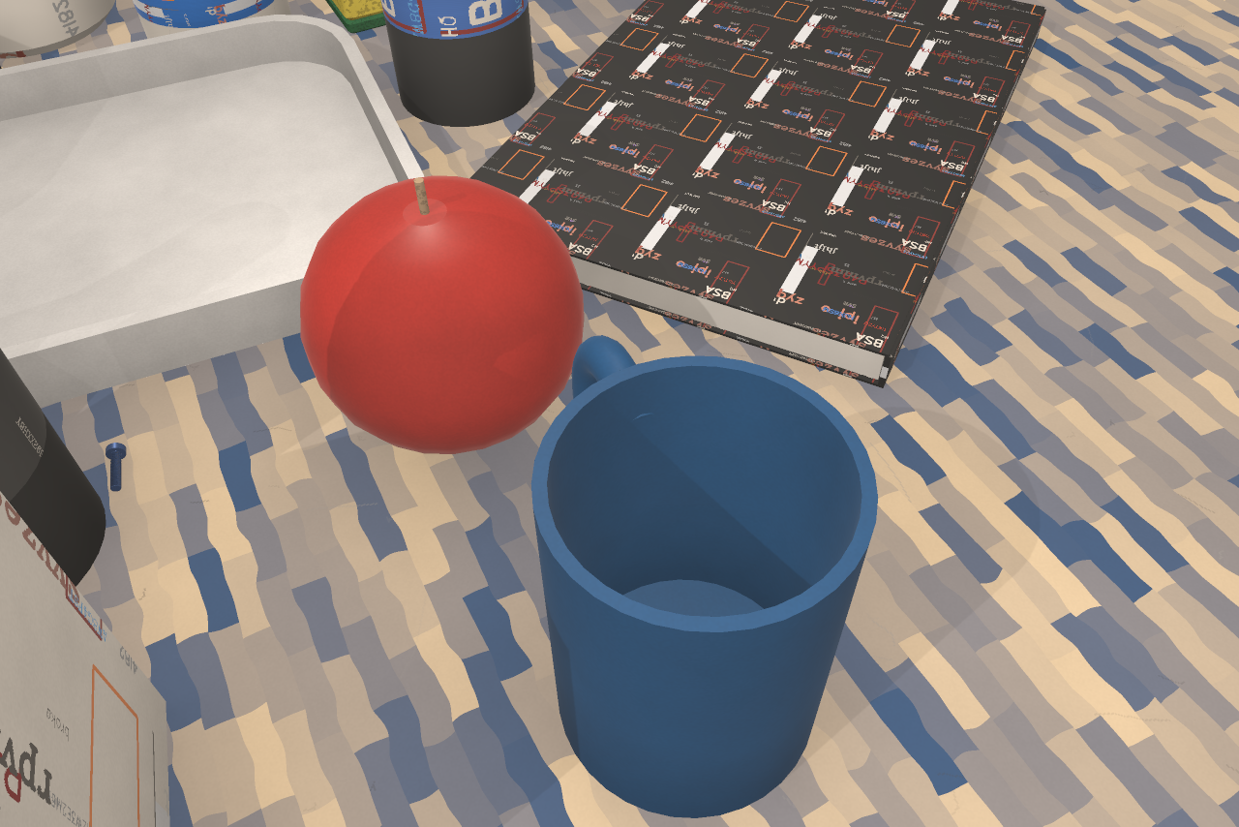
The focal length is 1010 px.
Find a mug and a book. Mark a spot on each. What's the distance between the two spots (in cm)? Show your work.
Mug: pixel (695, 536), depth ≈ 26.0 cm
Book: pixel (773, 163), depth ≈ 38.5 cm
Difference in the image plane ≈ 13.3 cm
Depth difference = 38.5 − 26.0 = 12.5 cm
Total distance = √(difference in the image plane² + depth difference²) = √(13.3² + 12.5²) = 18.3 cm
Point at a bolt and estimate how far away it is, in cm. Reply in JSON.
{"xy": [115, 458], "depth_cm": 30.7}
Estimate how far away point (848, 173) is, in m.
0.379
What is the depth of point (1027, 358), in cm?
33.6
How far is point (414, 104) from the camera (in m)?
0.430
